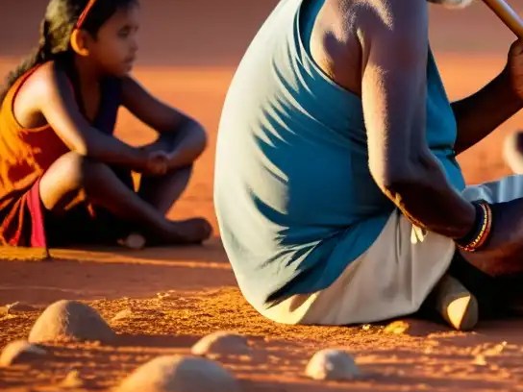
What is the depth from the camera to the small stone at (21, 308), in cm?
868.0
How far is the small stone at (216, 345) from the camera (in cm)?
696.1
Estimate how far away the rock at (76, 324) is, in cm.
739.8
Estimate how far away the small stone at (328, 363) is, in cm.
653.9
